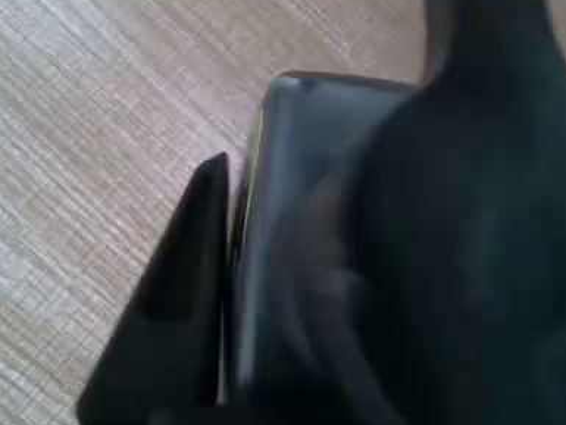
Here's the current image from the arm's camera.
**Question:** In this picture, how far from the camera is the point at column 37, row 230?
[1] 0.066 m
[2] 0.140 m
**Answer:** 2

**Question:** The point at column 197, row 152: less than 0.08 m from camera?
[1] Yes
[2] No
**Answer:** 2

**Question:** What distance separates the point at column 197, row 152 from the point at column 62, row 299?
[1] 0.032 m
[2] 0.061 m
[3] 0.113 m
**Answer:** 2

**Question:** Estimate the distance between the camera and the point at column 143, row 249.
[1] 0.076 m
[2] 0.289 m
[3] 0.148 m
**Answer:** 3

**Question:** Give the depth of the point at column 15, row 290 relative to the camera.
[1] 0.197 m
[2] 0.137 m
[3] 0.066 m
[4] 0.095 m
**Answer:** 2

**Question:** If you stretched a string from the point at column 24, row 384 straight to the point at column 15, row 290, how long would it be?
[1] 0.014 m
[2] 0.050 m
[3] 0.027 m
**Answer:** 3

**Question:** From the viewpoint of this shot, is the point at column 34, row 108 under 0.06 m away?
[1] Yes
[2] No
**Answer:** 2

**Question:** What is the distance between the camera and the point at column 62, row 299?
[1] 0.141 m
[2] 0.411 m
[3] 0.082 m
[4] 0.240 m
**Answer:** 1

